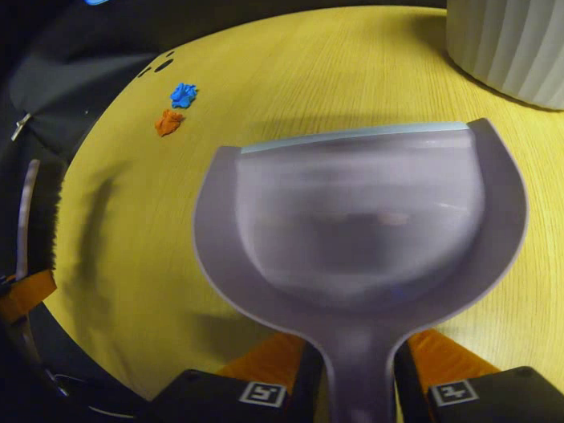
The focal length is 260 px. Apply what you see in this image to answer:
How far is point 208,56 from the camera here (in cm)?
37.6

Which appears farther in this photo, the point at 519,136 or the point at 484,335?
the point at 519,136

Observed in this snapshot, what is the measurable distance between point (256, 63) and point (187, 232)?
25.8 cm

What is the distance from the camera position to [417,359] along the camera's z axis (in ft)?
0.260

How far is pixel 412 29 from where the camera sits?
0.244 m

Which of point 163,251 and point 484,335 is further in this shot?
point 163,251

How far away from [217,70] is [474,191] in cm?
37.7

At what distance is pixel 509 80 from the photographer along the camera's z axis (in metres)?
0.130

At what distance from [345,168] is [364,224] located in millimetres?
47

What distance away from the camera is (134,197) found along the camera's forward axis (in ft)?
0.856

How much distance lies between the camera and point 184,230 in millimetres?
210

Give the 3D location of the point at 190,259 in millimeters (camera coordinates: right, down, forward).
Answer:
(-76, 43, 196)

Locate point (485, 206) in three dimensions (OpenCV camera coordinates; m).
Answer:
(0.123, -0.003, 0.121)

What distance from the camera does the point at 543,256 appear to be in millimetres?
99

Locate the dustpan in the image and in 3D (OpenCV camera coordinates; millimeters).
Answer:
(360, 221), at (49, 7, 154)

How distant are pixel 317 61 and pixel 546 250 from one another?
31.2 centimetres

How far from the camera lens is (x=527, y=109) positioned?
0.139 m

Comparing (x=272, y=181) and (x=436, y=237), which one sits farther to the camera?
(x=272, y=181)
